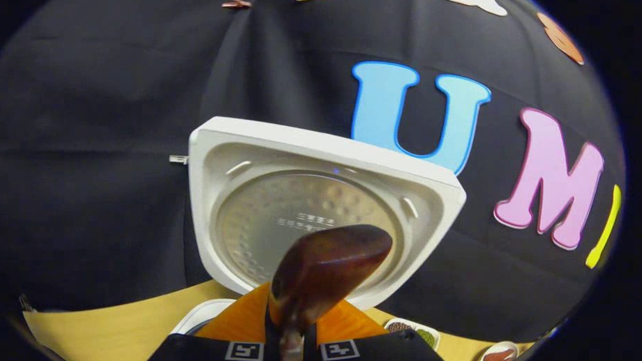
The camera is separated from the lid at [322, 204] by 18.8 cm.
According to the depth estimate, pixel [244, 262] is 22.6 cm from the camera.
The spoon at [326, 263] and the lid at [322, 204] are 12.2 cm apart.
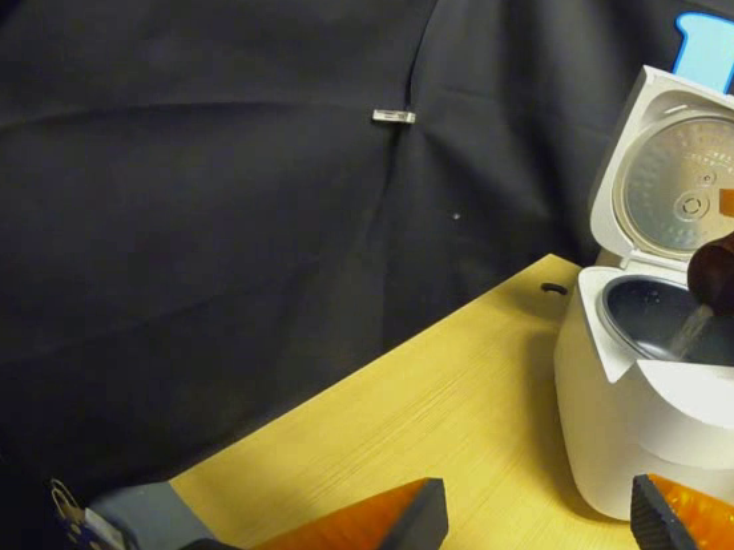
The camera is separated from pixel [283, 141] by 74.3 cm.
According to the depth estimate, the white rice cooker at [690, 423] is 18.5 cm from the camera.
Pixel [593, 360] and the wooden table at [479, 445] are 15.8 cm apart.
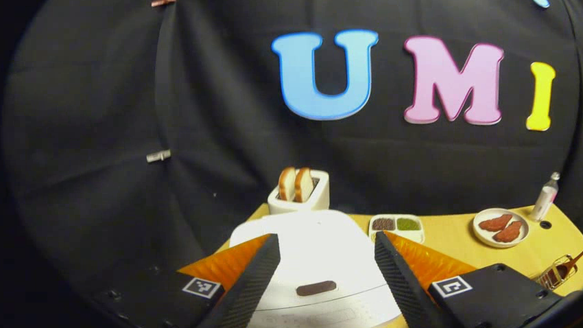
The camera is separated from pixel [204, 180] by 87.5 cm.
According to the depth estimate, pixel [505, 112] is 44.4 cm from the camera.
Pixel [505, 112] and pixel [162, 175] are 131.8 cm apart.
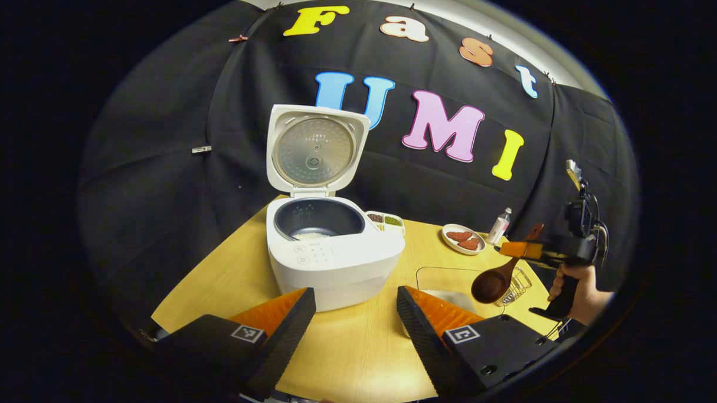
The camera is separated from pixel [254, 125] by 70.5 cm.
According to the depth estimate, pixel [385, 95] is 65.9 cm from the camera.
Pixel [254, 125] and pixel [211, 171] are 32.9 cm apart.
